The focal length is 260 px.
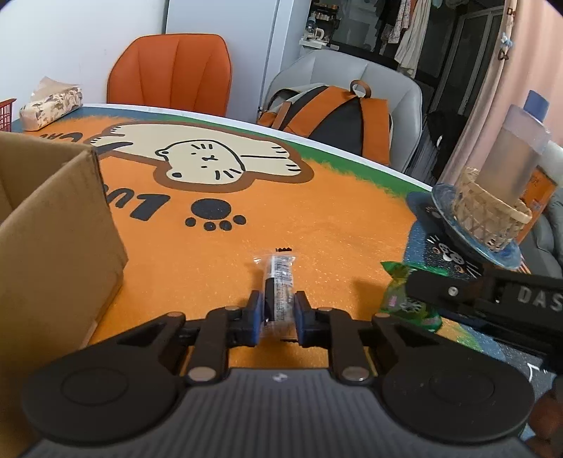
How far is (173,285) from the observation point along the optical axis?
169mm

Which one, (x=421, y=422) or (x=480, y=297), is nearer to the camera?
(x=421, y=422)

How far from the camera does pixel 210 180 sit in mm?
269

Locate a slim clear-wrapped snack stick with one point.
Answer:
(277,281)

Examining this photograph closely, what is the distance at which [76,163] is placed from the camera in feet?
0.281

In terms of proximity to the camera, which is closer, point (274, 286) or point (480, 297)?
point (480, 297)

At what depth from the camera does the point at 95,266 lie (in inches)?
4.35

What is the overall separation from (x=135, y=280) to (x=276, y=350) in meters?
0.108

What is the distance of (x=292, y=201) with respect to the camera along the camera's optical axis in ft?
0.877

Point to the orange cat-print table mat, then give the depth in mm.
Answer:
[316,218], 254 mm

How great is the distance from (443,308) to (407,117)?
645 millimetres

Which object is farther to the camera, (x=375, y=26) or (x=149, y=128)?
(x=375, y=26)

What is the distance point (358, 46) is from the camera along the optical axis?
231.6 centimetres

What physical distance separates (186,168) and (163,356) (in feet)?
0.821

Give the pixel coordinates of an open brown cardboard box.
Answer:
(52, 225)

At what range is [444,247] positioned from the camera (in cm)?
26.3

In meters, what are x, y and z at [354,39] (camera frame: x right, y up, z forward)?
(0.850, 2.214, 2.270)

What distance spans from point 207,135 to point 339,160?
0.648 feet

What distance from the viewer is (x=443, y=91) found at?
7.080 feet

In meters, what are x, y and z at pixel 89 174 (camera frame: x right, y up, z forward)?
(-0.088, 0.028, 0.095)
